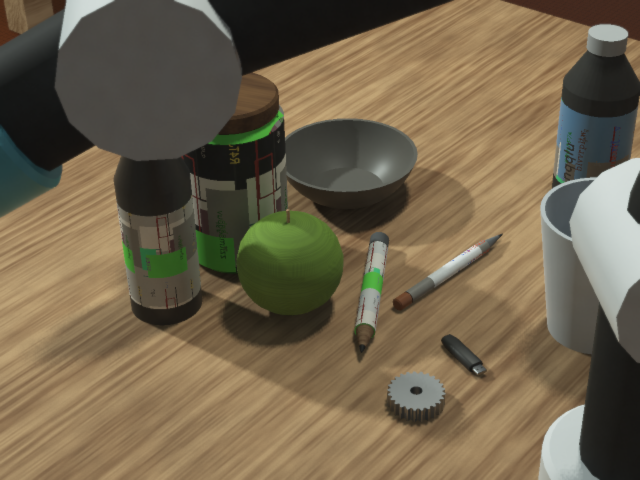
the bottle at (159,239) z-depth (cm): 83.0
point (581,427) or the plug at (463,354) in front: point (581,427)
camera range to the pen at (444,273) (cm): 90.3
